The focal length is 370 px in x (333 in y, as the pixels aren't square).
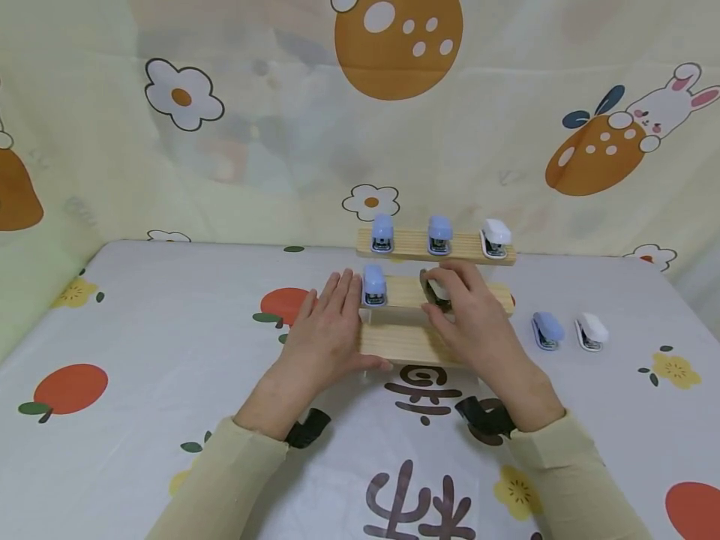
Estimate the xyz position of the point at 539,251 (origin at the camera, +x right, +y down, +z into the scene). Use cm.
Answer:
(32.4, -3.8, 66.1)

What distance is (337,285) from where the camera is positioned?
46.5cm

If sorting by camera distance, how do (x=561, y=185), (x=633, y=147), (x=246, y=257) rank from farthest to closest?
(x=246, y=257) > (x=561, y=185) > (x=633, y=147)

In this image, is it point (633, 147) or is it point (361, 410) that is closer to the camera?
point (361, 410)

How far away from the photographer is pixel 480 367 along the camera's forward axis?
13.70 inches

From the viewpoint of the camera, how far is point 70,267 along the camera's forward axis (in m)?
0.59

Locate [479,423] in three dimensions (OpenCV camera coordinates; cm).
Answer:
(12.5, 17.8, 38.3)

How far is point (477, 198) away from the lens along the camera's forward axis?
568 millimetres

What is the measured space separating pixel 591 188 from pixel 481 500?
499mm

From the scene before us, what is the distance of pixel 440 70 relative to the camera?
1.312 ft

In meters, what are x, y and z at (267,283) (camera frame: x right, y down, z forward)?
(-0.153, 0.025, 0.614)

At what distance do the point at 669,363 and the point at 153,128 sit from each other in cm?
77.8

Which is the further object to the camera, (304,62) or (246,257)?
(246,257)

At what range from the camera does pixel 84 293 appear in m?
0.58

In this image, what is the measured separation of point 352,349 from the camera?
1.315 ft

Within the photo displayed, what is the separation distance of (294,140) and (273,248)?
9.90 inches

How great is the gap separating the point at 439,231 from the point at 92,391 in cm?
48.1

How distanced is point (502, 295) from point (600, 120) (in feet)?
0.97

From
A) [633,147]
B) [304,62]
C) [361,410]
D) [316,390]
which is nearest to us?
[316,390]

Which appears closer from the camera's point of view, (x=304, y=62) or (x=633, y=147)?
(x=304, y=62)

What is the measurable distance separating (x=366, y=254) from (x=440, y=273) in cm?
10.2

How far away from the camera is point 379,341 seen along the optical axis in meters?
0.47

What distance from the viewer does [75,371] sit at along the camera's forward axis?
0.49 meters
